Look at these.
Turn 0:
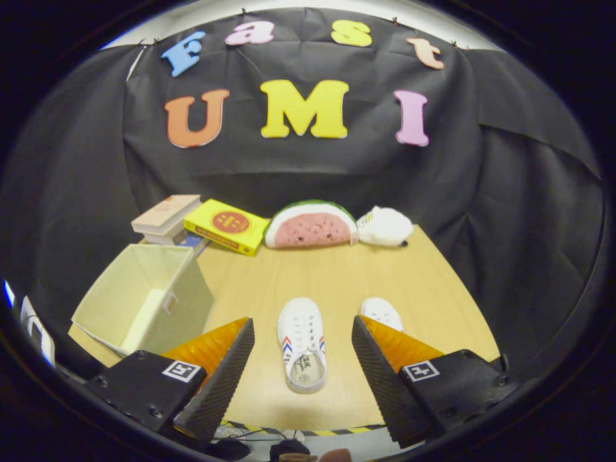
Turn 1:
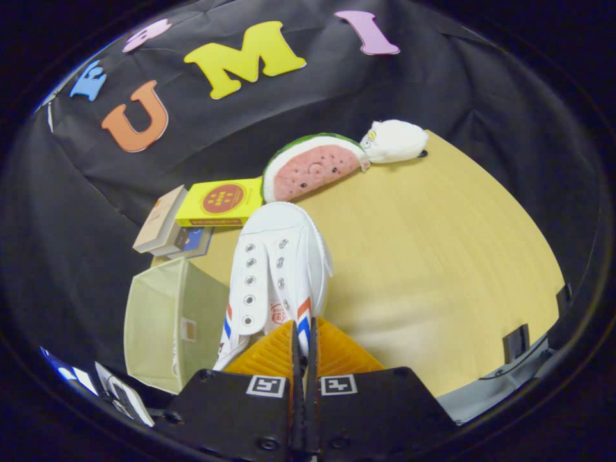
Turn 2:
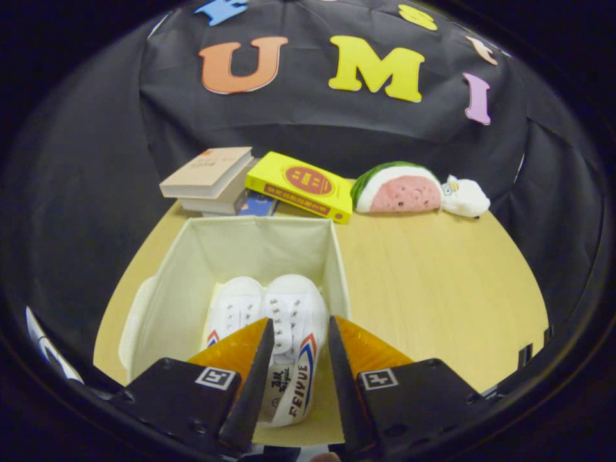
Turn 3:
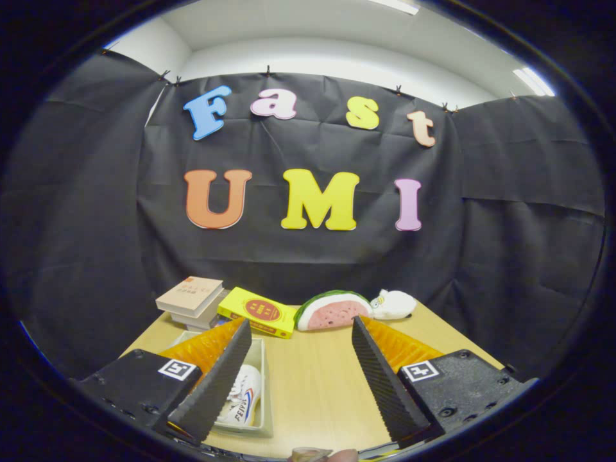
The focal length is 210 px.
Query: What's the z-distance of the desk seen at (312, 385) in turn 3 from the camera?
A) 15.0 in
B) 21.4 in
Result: A
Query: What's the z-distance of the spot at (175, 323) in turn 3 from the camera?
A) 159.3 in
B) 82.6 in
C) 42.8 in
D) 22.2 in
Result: D
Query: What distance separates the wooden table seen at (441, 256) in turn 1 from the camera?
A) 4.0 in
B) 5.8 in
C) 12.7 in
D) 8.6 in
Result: C
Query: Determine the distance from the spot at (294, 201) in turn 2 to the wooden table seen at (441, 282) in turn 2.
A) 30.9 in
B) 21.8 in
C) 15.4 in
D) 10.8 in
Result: C
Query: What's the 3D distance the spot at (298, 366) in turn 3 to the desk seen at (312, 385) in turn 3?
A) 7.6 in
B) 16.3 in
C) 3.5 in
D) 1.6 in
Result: C
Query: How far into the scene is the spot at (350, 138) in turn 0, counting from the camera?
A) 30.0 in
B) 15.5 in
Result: A
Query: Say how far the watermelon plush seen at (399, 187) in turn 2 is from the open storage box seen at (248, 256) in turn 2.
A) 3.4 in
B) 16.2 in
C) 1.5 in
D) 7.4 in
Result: B
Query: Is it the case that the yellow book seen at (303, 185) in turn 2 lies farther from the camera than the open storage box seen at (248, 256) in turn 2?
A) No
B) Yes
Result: B
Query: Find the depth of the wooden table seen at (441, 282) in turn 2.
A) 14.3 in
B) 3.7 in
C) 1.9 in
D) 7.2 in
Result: A
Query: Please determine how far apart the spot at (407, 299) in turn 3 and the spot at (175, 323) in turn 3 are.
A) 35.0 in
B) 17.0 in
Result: A
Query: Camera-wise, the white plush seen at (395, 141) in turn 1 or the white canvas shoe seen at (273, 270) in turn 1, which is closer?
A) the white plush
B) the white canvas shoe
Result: B
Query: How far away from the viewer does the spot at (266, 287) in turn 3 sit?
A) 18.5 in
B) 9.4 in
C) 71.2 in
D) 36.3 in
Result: D
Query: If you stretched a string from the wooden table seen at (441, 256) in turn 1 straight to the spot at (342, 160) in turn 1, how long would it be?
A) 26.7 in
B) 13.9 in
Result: B
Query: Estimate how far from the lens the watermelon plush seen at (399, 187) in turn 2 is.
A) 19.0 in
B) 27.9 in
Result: A
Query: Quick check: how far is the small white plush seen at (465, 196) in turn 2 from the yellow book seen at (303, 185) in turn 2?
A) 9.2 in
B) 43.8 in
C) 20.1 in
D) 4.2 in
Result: C
